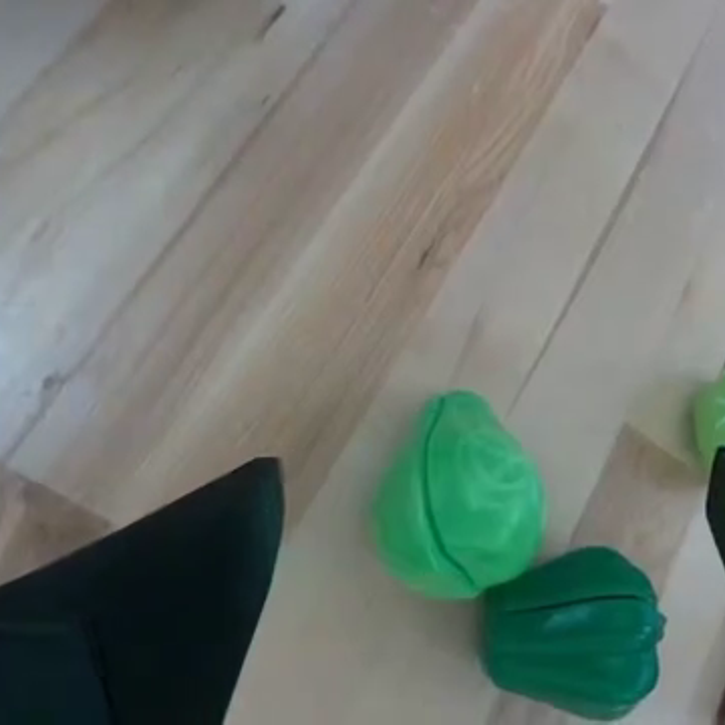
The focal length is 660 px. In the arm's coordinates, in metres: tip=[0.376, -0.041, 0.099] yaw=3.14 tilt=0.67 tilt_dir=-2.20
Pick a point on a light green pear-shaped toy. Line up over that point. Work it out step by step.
Light green pear-shaped toy: pixel (458, 512)
Spot straight below the gripper: (324, 485)
Error right in the image: about 0.024 m
Error up in the image: about -0.007 m
Image right, in the arm's axes = (cos(yaw), sin(yaw)) = (cos(3.14), sin(3.14)) = (-1.000, 0.002)
Image up, in the arm's axes = (-sin(yaw), cos(yaw)) = (-0.002, -1.000)
Move = error right * image right + error up * image up = 0.024 * (-1.000, 0.002) + (-0.007) * (-0.002, -1.000) = (-0.024, 0.007) m
Goal = tip + move = (0.376, -0.041) + (-0.024, 0.007) = (0.352, -0.034) m
Length of the move = sqrt((-0.024)^2 + 0.007^2) = 0.025 m
Lined up before the move (within 0.02 m)? 0.025 >= 0.02, so no
